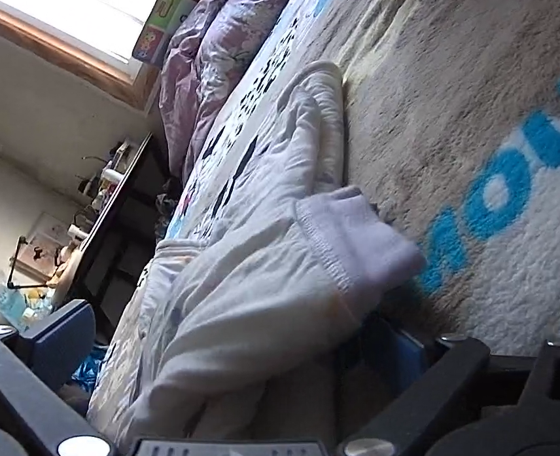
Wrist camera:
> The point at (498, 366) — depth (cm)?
9
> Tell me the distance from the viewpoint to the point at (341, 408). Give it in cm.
14
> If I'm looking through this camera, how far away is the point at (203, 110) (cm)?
156
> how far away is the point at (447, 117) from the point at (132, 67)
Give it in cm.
203
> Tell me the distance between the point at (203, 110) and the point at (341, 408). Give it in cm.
151
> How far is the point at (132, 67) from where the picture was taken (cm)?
197
